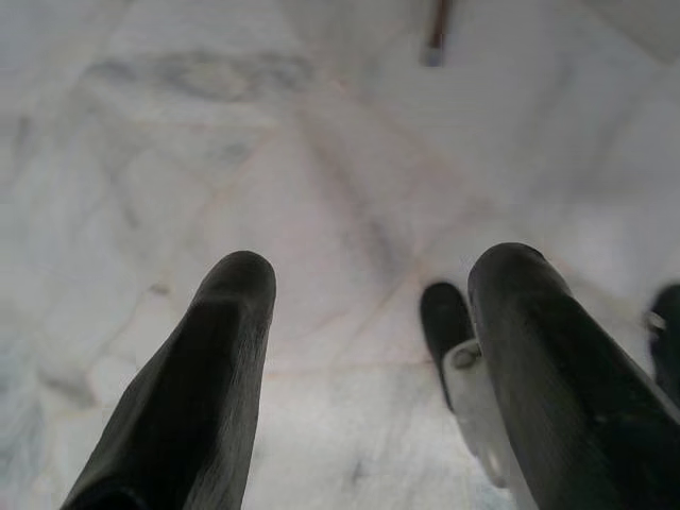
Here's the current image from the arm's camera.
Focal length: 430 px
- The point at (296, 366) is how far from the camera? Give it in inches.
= 25
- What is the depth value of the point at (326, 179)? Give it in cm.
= 62
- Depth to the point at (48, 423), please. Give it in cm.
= 71
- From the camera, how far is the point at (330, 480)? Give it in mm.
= 632
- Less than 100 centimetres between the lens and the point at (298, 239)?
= yes
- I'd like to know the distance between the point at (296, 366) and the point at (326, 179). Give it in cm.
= 28
